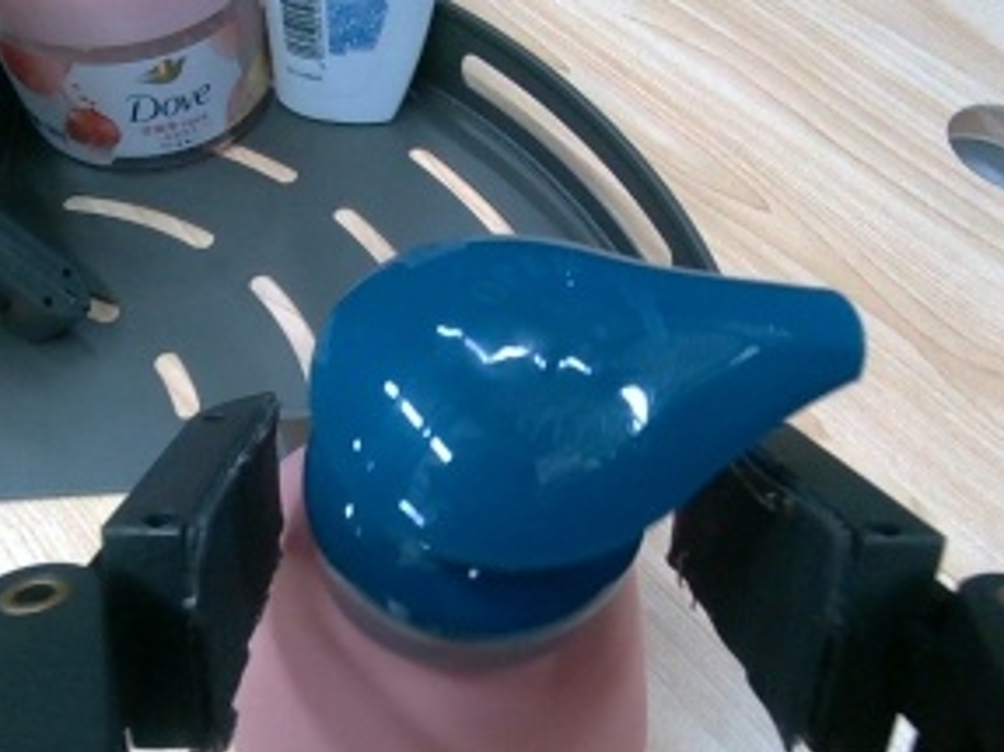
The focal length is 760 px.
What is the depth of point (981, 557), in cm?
21.3
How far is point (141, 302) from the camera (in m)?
0.245
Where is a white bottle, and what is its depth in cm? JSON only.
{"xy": [348, 43], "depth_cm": 25.3}
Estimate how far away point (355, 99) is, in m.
0.273
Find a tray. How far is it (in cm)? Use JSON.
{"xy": [320, 197], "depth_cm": 26.9}
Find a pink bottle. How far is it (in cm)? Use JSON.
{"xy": [141, 78], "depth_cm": 23.7}
